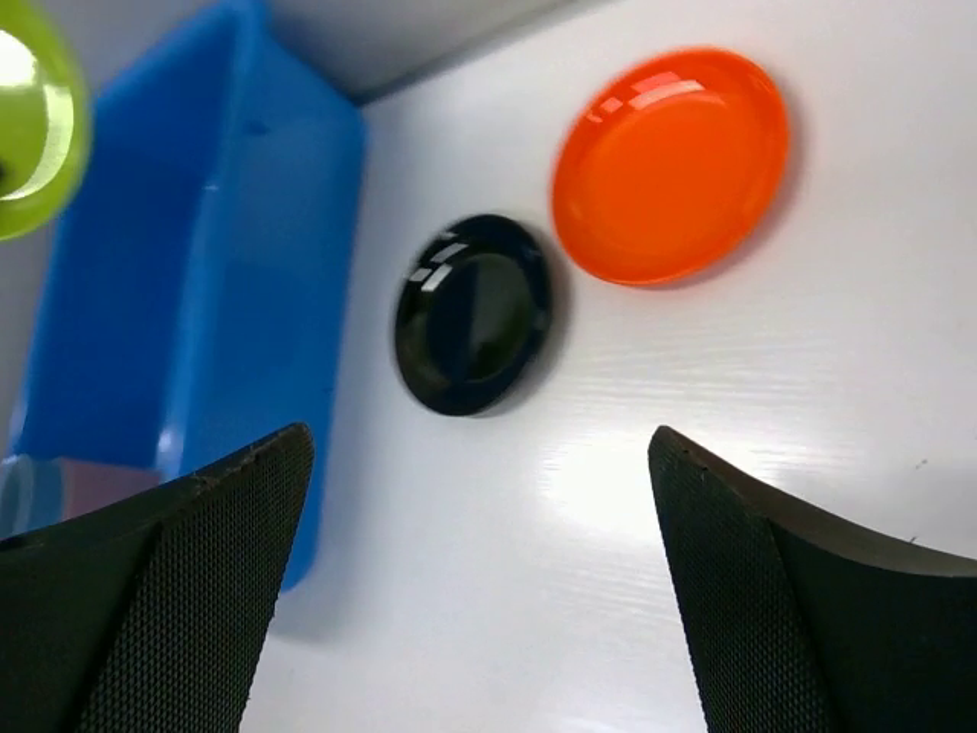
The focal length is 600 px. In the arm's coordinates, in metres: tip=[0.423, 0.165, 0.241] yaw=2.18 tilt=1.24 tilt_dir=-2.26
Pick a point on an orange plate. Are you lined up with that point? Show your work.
Orange plate: pixel (669, 168)
Where the gripper would land, going straight down: (746, 489)
Offset right in the picture ≈ -0.021 m
Offset up in the picture ≈ 0.194 m
Picture right, in the arm's axes = (cos(yaw), sin(yaw)) = (cos(2.18), sin(2.18)) = (-0.572, 0.820)
Picture up, in the arm's axes = (-sin(yaw), cos(yaw)) = (-0.820, -0.572)
Move = offset right * picture right + offset up * picture up = -0.021 * (-0.572, 0.820) + 0.194 * (-0.820, -0.572) = (-0.147, -0.128) m
Goal = tip + move = (0.423, 0.165) + (-0.147, -0.128) = (0.276, 0.037) m
Length of the move = sqrt((-0.147)^2 + (-0.128)^2) = 0.195 m
Lined up (within 0.02 m)? 0.195 >= 0.02, so no
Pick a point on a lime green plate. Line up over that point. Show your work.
Lime green plate: pixel (46, 122)
Where the gripper would land, going straight down: (746, 489)
Offset right in the picture ≈ -0.309 m
Offset up in the picture ≈ 0.213 m
Picture right, in the arm's axes = (cos(yaw), sin(yaw)) = (cos(2.18), sin(2.18)) = (-0.572, 0.820)
Picture up, in the arm's axes = (-sin(yaw), cos(yaw)) = (-0.820, -0.572)
Move = offset right * picture right + offset up * picture up = -0.309 * (-0.572, 0.820) + 0.213 * (-0.820, -0.572) = (0.002, -0.375) m
Goal = tip + move = (0.423, 0.165) + (0.002, -0.375) = (0.425, -0.210) m
Length of the move = sqrt(0.002^2 + (-0.375)^2) = 0.375 m
Lined up to begin with (within 0.02 m)? 0.375 >= 0.02, so no
